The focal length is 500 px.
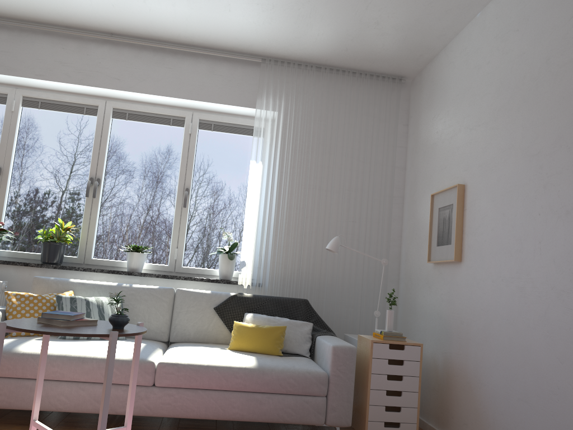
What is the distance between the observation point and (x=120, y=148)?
4409mm

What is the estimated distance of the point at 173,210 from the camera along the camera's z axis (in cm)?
442

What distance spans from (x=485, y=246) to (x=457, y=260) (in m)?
0.31

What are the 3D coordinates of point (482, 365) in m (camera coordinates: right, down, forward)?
(1.15, 0.83, 2.92)

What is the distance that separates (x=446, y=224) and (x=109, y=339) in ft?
7.81

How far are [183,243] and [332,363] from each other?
1.88 m

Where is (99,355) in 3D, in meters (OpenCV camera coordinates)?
(-1.10, 0.78, 2.92)

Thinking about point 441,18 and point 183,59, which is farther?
point 183,59

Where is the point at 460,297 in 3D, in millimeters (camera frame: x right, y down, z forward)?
(1144, 486, 3266)

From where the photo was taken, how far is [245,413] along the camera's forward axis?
297cm

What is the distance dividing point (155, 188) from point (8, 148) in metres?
1.27

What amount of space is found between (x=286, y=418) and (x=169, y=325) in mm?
1204

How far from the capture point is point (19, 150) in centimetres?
429

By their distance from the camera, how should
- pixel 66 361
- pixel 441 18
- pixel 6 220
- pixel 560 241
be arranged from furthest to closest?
1. pixel 6 220
2. pixel 441 18
3. pixel 66 361
4. pixel 560 241

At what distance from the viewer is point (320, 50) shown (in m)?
4.15

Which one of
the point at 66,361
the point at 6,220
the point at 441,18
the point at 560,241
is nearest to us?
the point at 560,241

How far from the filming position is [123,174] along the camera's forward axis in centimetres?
439

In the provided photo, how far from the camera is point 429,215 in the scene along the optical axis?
12.7 ft

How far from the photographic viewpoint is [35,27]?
4093mm

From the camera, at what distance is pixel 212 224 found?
4.45 meters

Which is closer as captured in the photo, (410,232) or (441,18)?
(441,18)

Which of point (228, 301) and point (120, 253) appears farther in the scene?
point (120, 253)

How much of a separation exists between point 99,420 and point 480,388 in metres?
2.10
